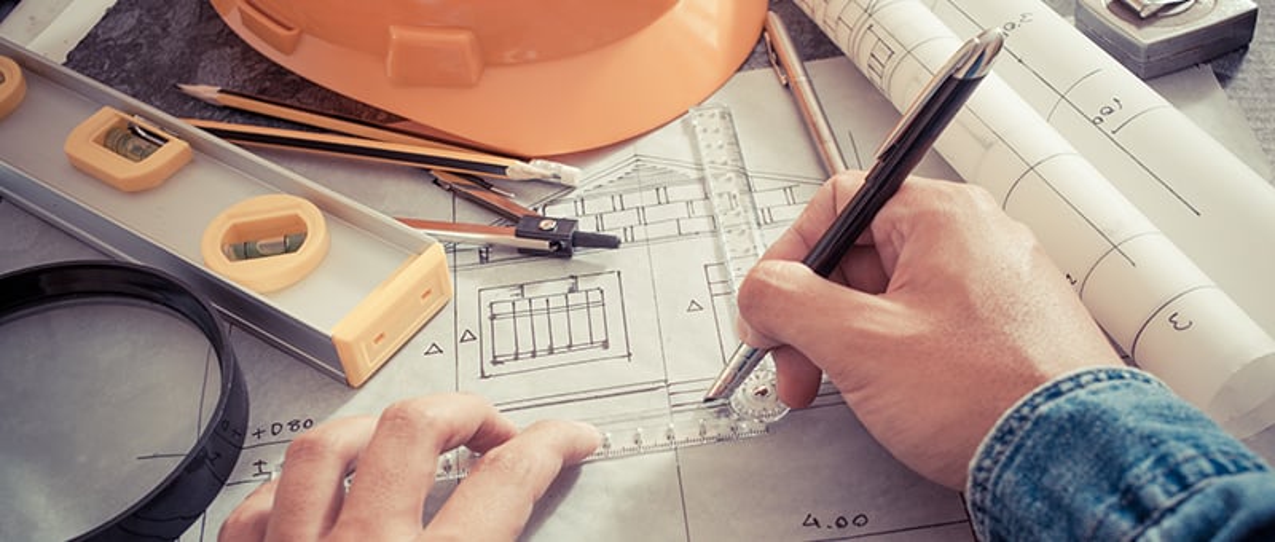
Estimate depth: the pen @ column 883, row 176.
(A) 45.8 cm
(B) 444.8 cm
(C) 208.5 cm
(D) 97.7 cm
A
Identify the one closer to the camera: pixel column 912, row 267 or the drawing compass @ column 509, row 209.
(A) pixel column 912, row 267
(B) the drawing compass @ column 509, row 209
A
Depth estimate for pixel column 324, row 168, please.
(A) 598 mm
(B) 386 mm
A
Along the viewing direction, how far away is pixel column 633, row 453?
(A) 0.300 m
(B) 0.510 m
B
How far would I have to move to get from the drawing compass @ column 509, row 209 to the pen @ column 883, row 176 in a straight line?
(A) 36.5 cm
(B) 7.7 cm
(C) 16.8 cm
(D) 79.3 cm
C
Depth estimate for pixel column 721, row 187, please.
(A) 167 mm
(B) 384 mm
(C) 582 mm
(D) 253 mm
C
